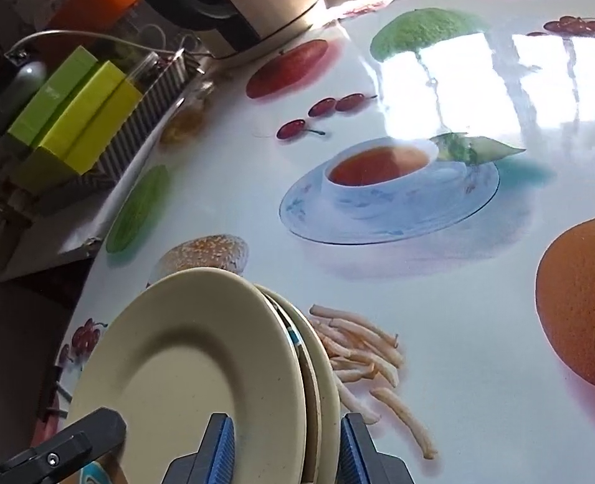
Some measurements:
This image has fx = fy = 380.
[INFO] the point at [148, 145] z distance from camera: 0.428 m
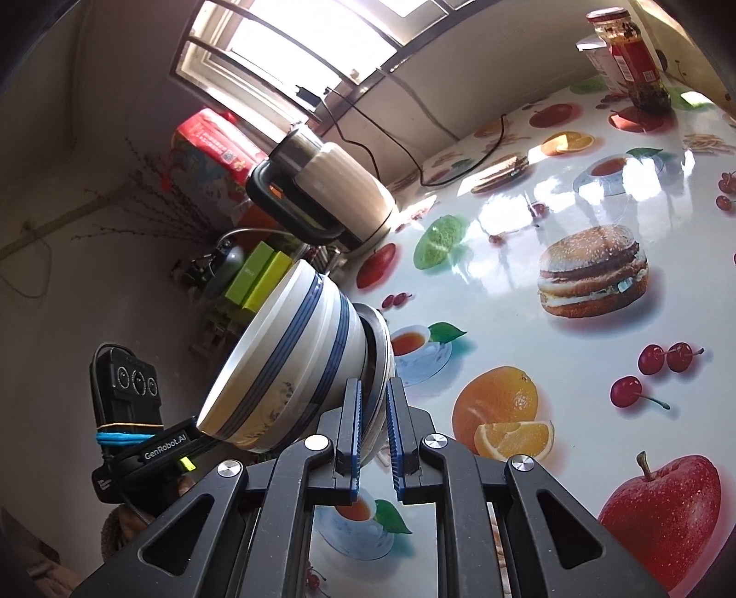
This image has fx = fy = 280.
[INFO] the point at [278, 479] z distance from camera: 0.061 m
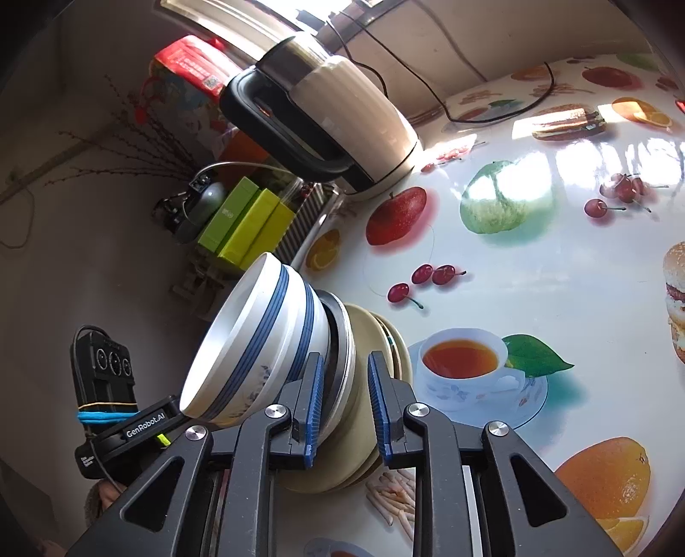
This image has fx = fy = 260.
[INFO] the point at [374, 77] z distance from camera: 0.384 m
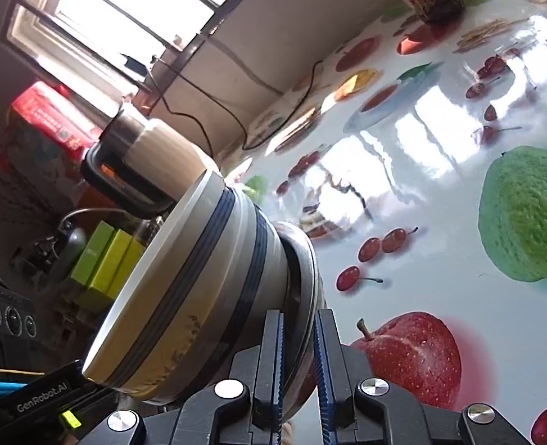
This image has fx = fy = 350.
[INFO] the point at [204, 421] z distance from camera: 0.066 m
